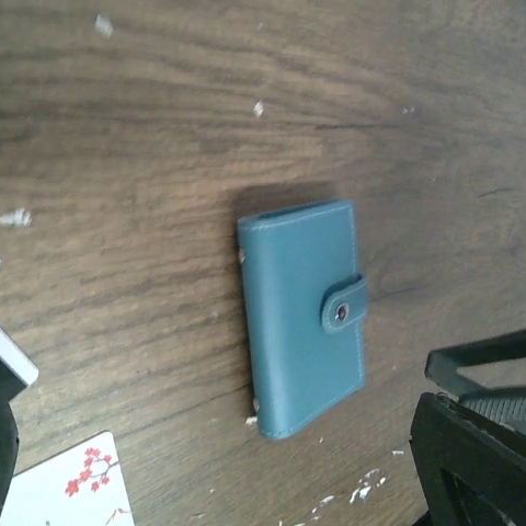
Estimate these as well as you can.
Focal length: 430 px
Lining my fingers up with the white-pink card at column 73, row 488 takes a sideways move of 0.05 meters to the left.
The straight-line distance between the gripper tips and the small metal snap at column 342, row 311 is 0.14 meters.
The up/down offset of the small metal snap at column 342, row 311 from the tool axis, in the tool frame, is 0.04 meters down.
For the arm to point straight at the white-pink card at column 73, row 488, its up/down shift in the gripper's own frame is 0.08 meters down.
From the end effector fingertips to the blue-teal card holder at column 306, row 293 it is 0.12 meters.
